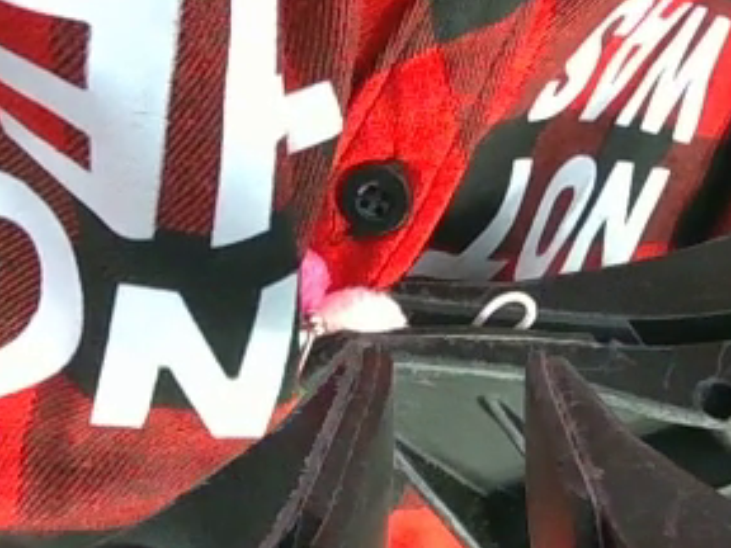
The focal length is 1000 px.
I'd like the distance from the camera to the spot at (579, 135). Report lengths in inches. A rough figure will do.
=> approximately 9 inches
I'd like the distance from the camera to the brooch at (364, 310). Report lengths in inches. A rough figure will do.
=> approximately 7 inches
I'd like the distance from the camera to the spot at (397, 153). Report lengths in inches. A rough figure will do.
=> approximately 7 inches
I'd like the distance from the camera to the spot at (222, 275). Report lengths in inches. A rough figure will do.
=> approximately 5 inches
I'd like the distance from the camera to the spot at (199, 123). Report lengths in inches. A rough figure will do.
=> approximately 4 inches
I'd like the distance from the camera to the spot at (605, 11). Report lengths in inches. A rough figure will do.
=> approximately 8 inches
